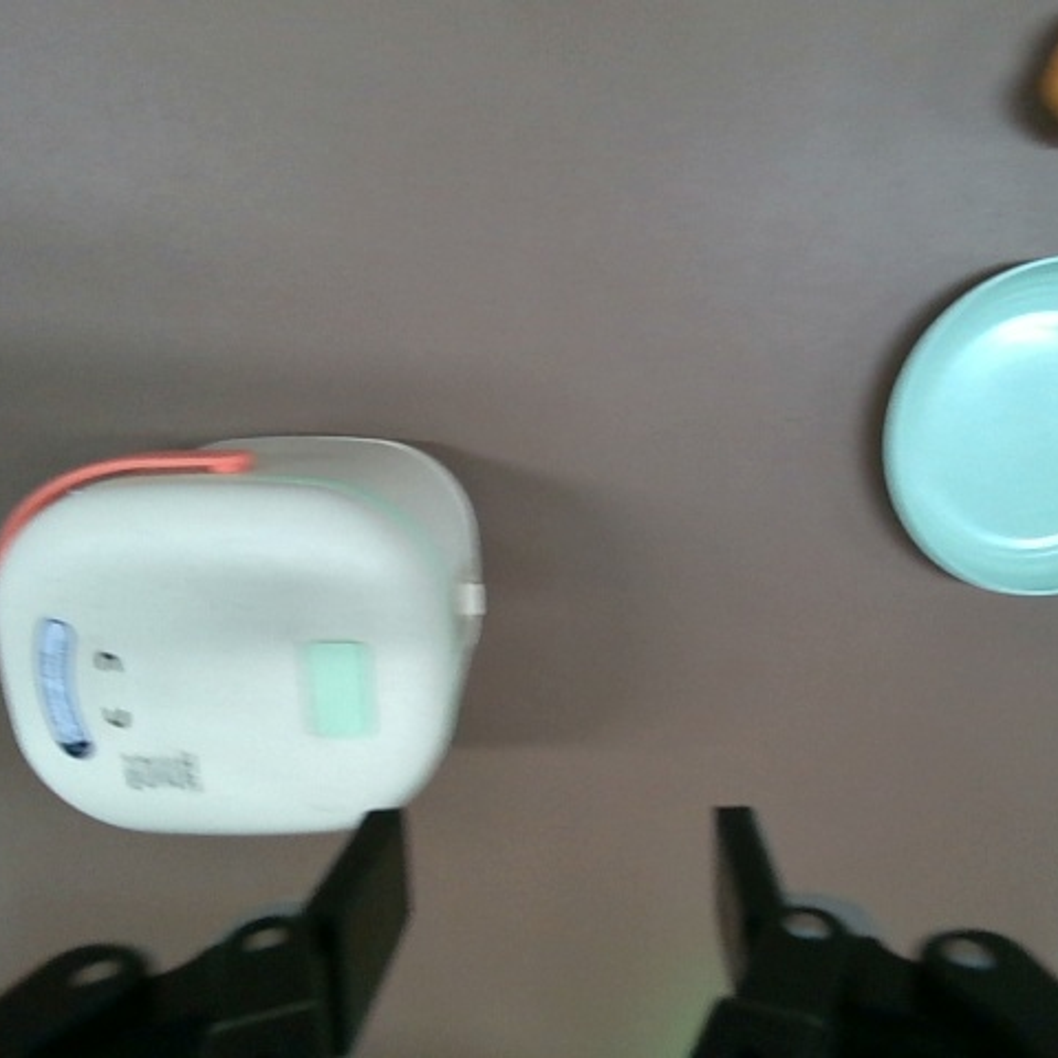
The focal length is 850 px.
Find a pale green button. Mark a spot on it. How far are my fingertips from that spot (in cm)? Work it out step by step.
Where the fingertips would meet: pixel (567, 822), depth ≈ 15.5 cm
Pale green button: pixel (338, 666), depth ≈ 34.9 cm
Forward = object depth - fingertip depth = 34.9 - 15.5 = 19.4 cm
Right of the fingertips ≈ -10.6 cm
Down from the fingertips ≈ 0.3 cm
Straight-line distance = √(forward² + right² + down²) = √(19.4² + (-10.6)² + 0.3²) = 22.1 cm
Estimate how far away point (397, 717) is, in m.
0.362
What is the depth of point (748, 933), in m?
0.111
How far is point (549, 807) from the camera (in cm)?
57.6
